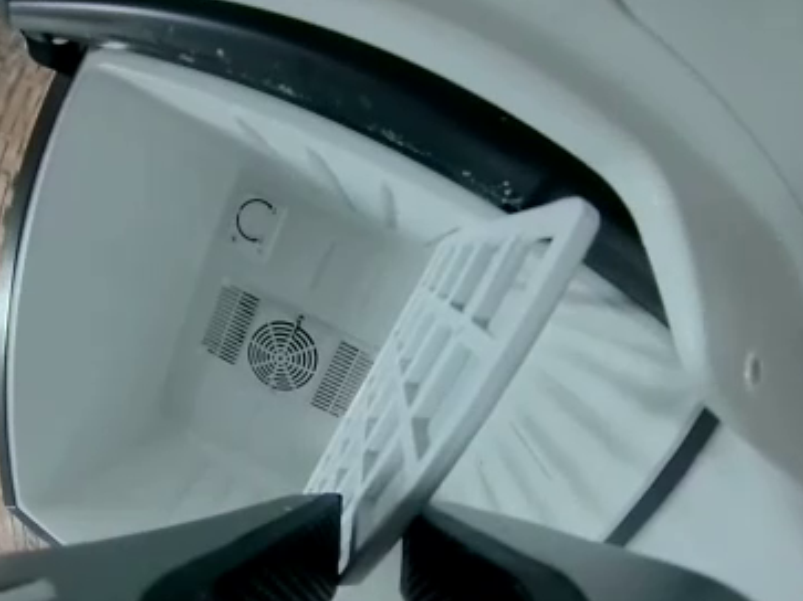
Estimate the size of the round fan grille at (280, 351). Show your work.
Real span ≈ 8.0 cm
Endpoints: (267, 324), (299, 387)
Span in pixels = √((299 − 267)² + (387 − 324)²) = 71 px
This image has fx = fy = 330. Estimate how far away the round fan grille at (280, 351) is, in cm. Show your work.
Distance = focal length × real span ÷ span in pixels = 330 × 8.0 ÷ 71 = 37.2 cm
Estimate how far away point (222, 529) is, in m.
0.07
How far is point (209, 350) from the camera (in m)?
0.37
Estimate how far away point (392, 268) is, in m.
0.34
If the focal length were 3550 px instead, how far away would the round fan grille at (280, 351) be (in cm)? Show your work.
Distance = focal length × real span ÷ span in pixels = 3550 × 8.0 ÷ 71 = 400.0 cm
